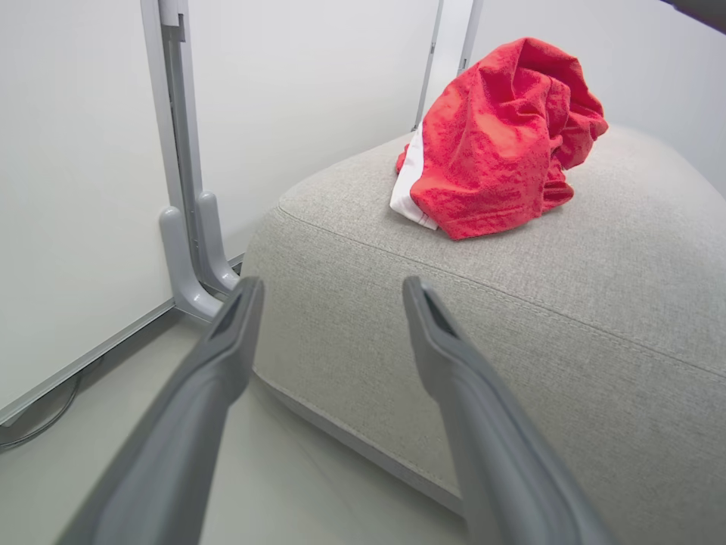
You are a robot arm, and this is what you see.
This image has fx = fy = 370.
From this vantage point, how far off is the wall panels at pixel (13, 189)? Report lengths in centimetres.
35.9
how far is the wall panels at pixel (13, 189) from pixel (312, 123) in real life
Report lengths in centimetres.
59.5
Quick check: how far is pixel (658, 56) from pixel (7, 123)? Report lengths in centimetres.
141.0
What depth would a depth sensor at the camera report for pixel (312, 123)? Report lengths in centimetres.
83.3
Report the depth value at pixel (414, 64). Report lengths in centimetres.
123.5
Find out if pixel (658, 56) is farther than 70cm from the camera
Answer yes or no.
Yes
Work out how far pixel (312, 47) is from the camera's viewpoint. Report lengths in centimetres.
73.7
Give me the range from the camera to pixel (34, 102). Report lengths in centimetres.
35.0
